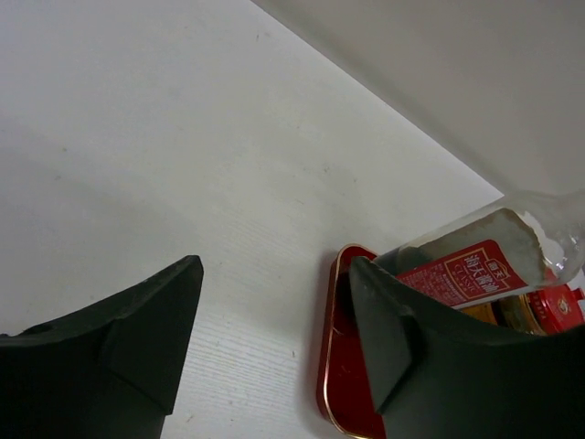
Operator: Using depth, how far is the surface at (343, 79) from the surface at (547, 124) in millimeters? No need to be exact.
Robot: 350
Operator: Need depth of the surface at (343, 79) from the camera. (in millimeters) No need to be exact.
Robot: 517
Operator: Compare the surface at (327, 133) with the surface at (26, 312): which one is closer to the camera?
Robot: surface at (26, 312)
Operator: How much farther than the surface at (474, 28) is the surface at (547, 124) from the camera in millimeters? No need to be exact.
Robot: 94
Operator: Which is farther from the spot the photo was taken from, the surface at (126, 421) or the surface at (443, 170)?
Robot: surface at (443, 170)
